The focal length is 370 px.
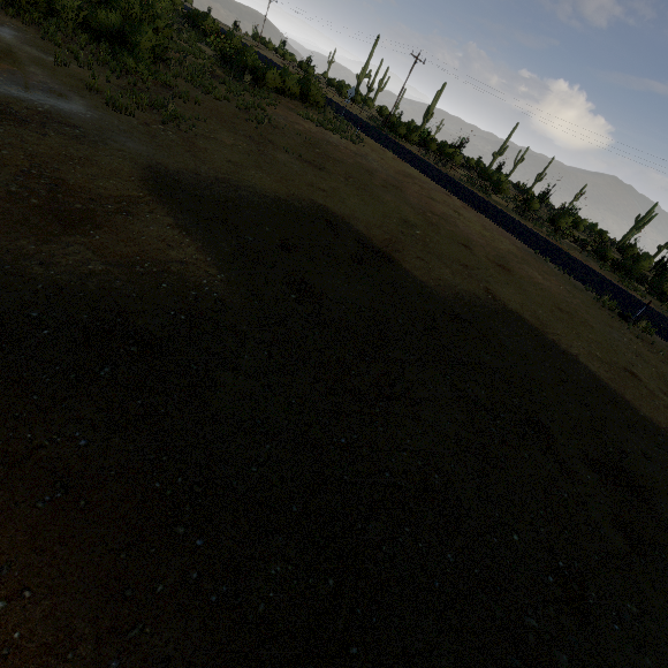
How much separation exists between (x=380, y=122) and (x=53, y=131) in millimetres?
46380

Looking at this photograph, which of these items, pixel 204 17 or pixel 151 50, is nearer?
pixel 151 50

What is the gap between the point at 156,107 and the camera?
471 inches

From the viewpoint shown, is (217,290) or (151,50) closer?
(217,290)

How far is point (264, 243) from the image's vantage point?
25.0 ft

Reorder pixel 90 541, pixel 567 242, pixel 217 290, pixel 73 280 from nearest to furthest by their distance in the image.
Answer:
1. pixel 90 541
2. pixel 73 280
3. pixel 217 290
4. pixel 567 242

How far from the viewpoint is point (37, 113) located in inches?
313

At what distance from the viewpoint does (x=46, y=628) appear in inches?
89.8

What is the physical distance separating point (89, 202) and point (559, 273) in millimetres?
19513

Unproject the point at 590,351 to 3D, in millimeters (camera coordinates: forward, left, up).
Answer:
(11002, -7768, -521)

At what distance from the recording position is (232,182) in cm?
956

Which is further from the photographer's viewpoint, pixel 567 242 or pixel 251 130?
pixel 567 242

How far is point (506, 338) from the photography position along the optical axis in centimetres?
905

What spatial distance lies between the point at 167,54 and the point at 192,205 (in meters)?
20.5

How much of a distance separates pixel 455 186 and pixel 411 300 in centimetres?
2392

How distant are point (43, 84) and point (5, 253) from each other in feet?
27.7

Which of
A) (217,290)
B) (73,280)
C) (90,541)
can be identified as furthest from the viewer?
(217,290)

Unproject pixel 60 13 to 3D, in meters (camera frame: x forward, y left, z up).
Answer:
(16.07, 12.02, 14.16)

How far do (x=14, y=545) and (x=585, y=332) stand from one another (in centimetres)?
1467

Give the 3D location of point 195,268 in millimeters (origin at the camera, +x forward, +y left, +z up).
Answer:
(5811, 2169, 1034)

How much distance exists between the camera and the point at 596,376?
378 inches

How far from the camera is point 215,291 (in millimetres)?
5568

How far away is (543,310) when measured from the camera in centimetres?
1233
